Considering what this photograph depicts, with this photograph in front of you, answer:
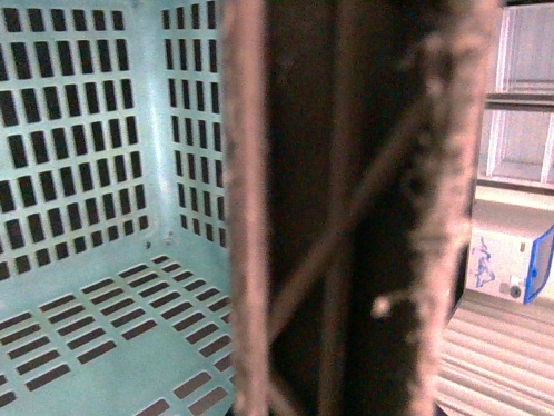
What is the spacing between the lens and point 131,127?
0.308 meters

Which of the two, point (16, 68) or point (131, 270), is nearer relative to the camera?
point (16, 68)

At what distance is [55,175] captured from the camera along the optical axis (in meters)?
0.282

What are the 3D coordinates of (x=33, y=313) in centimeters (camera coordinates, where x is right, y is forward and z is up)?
(-15.9, 28.6, -6.9)

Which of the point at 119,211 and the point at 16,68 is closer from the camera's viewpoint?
the point at 16,68

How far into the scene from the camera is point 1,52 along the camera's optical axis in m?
0.244

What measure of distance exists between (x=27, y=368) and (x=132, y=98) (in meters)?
0.180

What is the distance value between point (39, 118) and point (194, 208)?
0.114 metres

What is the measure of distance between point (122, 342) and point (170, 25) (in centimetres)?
20.0

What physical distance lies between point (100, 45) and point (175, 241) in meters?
0.146

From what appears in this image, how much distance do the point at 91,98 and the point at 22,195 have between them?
0.074m

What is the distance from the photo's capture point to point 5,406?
0.736 feet

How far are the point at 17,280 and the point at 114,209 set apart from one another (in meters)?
0.076

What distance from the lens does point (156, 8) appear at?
28.2cm

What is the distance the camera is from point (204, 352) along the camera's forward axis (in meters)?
0.260

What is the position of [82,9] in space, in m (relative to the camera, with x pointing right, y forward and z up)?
(-0.117, 0.267, 0.119)

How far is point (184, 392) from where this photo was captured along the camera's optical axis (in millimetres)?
236

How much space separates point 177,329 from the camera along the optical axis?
275 millimetres

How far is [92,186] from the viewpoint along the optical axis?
301 millimetres

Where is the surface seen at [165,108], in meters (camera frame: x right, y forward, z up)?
(-0.077, 0.307, 0.069)

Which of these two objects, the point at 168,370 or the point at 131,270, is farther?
the point at 131,270
